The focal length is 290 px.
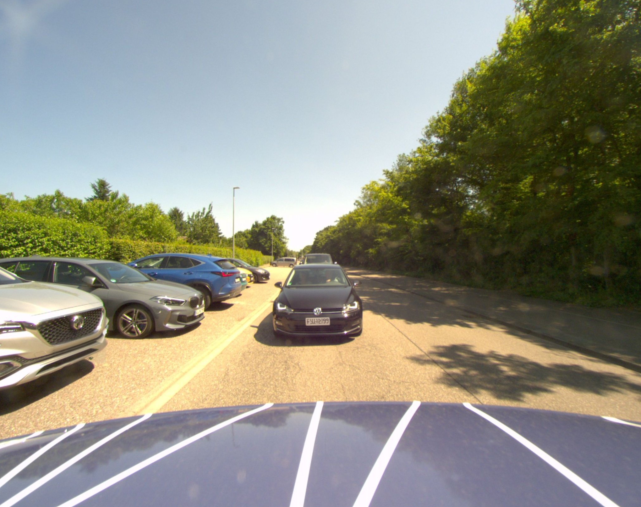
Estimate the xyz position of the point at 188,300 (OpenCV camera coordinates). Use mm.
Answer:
(-2807, 1004, 6069)

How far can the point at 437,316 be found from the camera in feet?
29.3

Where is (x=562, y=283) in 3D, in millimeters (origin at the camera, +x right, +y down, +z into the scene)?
(10775, 1350, 12704)

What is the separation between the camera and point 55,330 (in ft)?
9.89

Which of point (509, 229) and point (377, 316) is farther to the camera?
point (509, 229)

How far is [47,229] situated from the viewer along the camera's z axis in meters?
9.02

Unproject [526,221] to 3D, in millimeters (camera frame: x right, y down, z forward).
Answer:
(8332, -1291, 11588)

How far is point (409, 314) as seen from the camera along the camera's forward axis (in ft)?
29.4

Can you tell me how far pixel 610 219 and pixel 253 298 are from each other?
13.5 m

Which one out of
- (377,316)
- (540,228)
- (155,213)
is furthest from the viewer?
(155,213)

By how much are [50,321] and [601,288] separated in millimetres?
15379

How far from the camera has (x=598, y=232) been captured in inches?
366

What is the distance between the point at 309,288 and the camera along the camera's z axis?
7.25 m

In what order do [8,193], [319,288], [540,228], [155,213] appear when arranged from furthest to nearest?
[8,193] > [155,213] > [540,228] > [319,288]

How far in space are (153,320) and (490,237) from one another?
65.0ft

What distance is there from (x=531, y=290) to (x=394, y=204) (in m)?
20.0

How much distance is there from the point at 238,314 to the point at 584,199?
1189 centimetres

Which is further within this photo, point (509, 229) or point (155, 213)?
point (155, 213)

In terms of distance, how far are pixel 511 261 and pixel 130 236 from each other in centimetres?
2076

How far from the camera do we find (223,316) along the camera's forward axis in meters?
8.30

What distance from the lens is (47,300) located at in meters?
3.73

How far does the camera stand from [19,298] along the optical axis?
364 cm

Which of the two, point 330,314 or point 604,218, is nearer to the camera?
point 330,314
